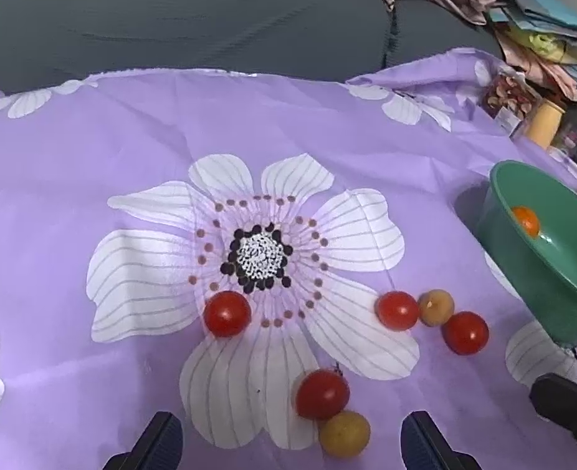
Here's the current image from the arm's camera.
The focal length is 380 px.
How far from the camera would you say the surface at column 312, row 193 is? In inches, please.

It's about 11.6 in away.

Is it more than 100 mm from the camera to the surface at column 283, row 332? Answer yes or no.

Yes

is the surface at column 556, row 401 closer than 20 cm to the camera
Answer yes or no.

Yes

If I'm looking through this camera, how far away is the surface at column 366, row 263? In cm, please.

It's 28.0 cm away.

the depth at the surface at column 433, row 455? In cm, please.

It's about 8.0 cm away.

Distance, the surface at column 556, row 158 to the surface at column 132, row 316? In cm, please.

I'd say 89.6 cm.

